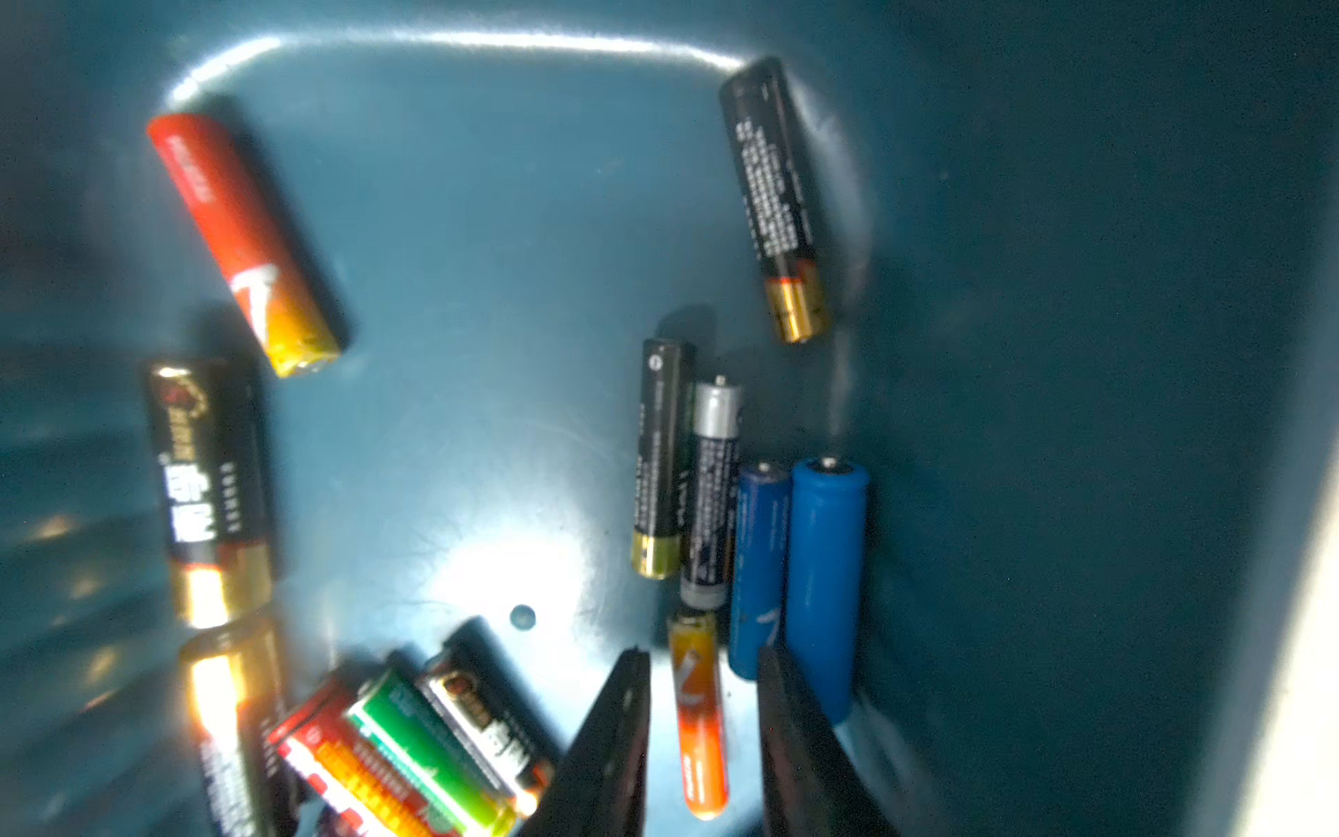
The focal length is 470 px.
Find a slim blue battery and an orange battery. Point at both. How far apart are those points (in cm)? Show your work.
Slim blue battery: at (764, 480), depth: about 8.8 cm
Orange battery: at (192, 144), depth: about 7.5 cm
Difference in the image plane: about 10.7 cm
Depth difference = 8.8 - 7.5 = 1.3 cm
Distance = sqrt(difference in the image plane^2 + depth difference^2) = sqrt(10.7^2 + 1.3^2) = 10.8 cm
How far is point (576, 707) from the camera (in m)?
0.105
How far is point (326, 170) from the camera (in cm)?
8.4
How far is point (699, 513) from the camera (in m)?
0.090
